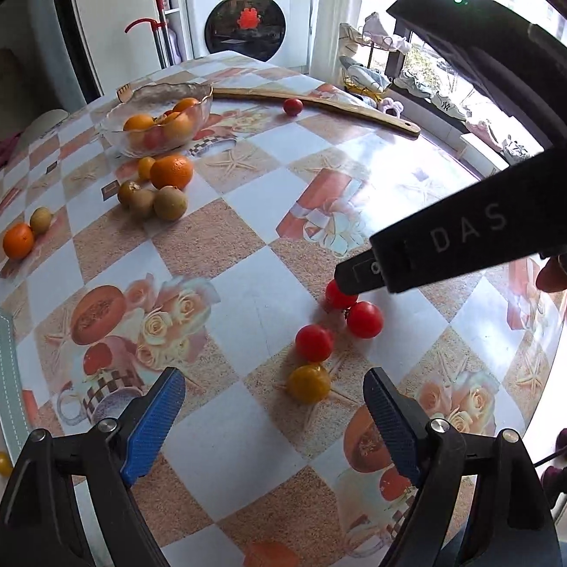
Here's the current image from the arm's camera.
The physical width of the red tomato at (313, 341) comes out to 21 mm.
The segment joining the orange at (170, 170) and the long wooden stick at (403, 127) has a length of 268 mm.
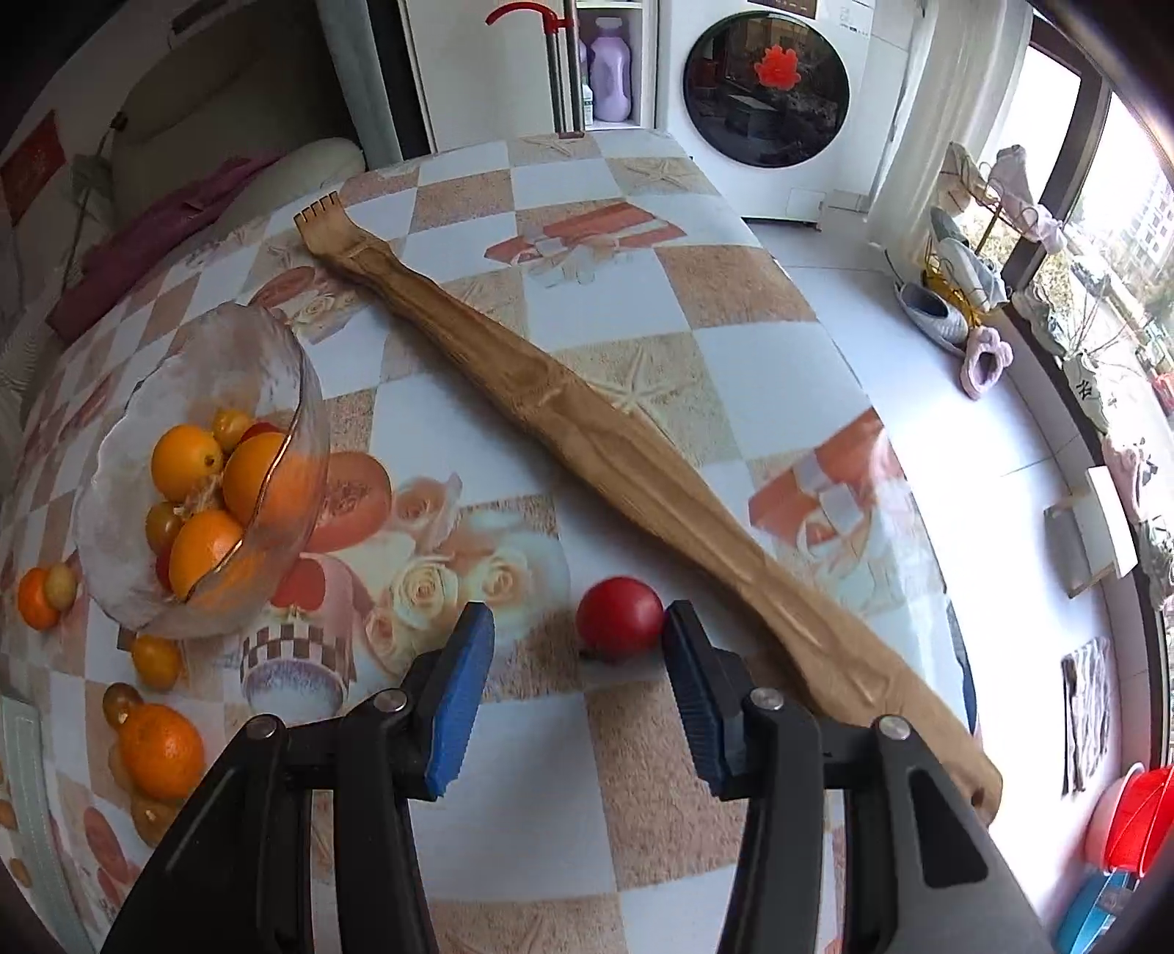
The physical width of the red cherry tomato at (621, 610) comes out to 22 mm.
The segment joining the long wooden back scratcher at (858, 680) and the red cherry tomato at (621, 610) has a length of 73 mm.
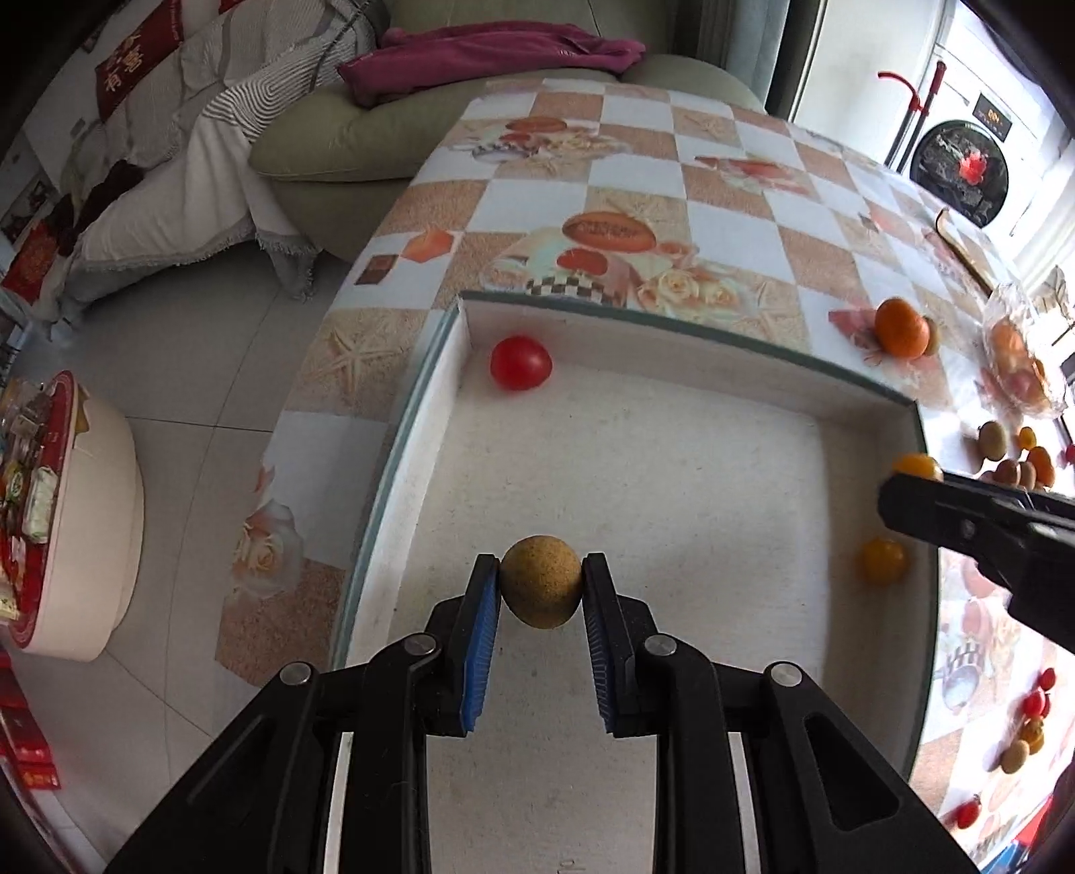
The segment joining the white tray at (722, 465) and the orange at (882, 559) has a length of 83 mm.
